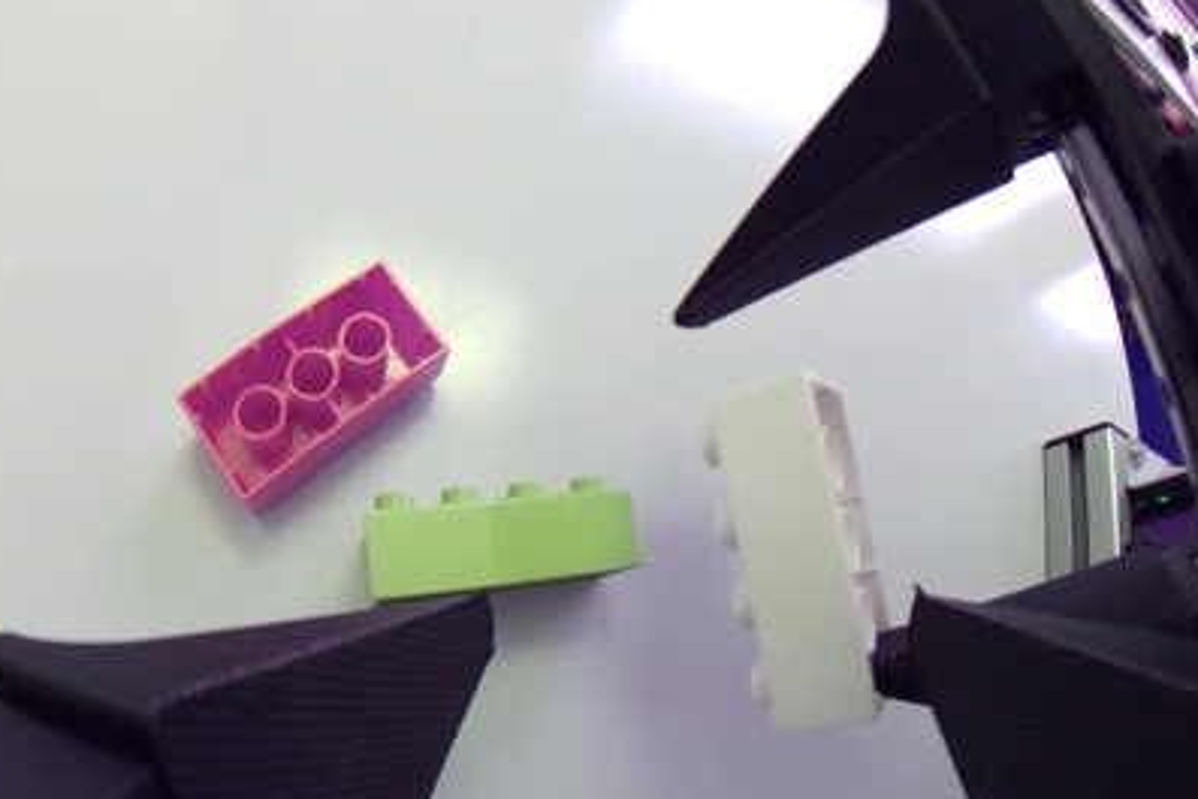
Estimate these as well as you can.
Find the true width of the lime brick near (502,535). No need to be exact. Use a full sentence. -> To grasp the lime brick near (502,535), the gripper must open about 2 cm.
what is distance between the pink brick near (312,384) and the lime brick near (502,535)
No need to be exact. Use a full sentence. -> The pink brick near (312,384) and the lime brick near (502,535) sit about 6 cm from each other.
Hey, which is nearer the camera, the white brick near (795,550) or the pink brick near (312,384)? Use a full sentence. -> Of the white brick near (795,550) and the pink brick near (312,384), the camera is closer to the white brick.
